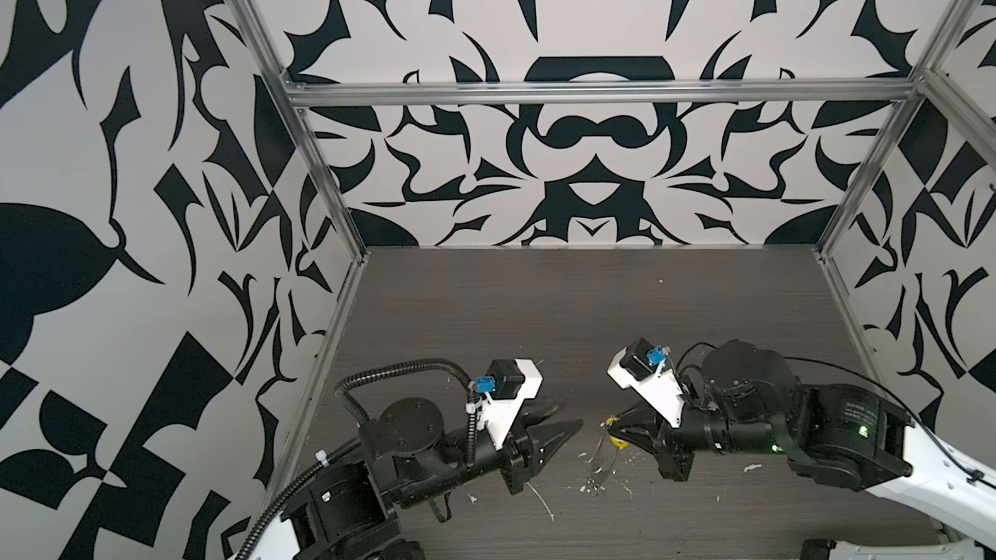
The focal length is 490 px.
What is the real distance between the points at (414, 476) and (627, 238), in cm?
91.2
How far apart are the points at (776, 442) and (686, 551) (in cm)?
43.7
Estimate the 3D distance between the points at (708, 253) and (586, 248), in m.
0.305
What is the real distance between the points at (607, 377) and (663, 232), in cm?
80.2
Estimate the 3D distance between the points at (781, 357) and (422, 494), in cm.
36.1
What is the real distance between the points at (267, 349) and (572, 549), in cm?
66.3
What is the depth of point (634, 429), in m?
0.583
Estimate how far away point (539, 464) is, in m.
0.544
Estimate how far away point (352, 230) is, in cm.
121.1
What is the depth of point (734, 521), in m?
0.827
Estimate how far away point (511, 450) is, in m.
0.501
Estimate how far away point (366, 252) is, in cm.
125.4
